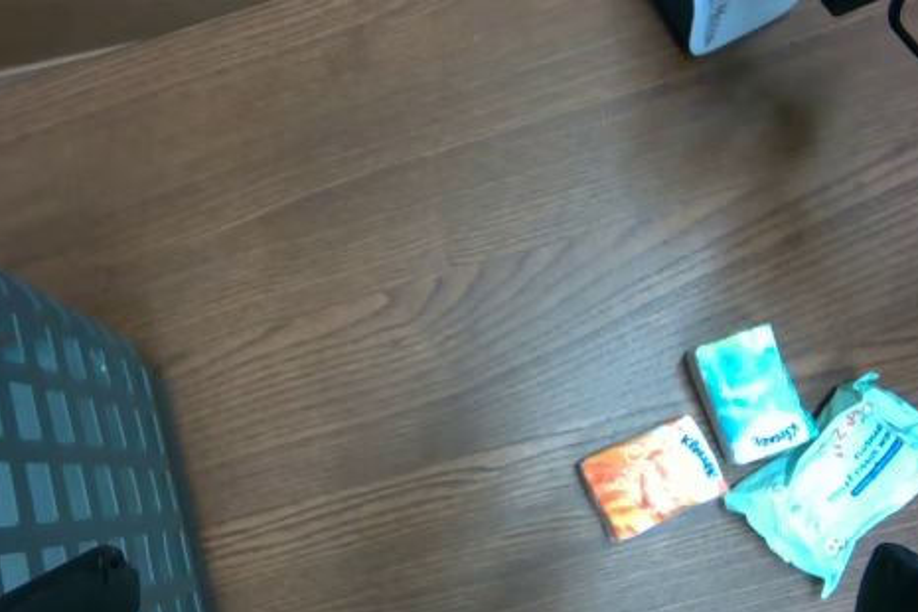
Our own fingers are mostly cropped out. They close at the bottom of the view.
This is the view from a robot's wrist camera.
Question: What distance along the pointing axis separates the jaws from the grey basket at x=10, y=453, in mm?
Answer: 140 millimeters forward.

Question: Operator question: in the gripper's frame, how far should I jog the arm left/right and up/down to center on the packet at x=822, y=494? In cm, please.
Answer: Shift 20.0 centimeters to the right and 16.1 centimeters down.

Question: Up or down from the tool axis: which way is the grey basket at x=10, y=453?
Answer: Move the gripper down.

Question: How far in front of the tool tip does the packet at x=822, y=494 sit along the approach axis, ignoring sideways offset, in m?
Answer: Looks like 0.225 meters.

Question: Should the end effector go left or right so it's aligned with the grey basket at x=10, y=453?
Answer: My answer: left.

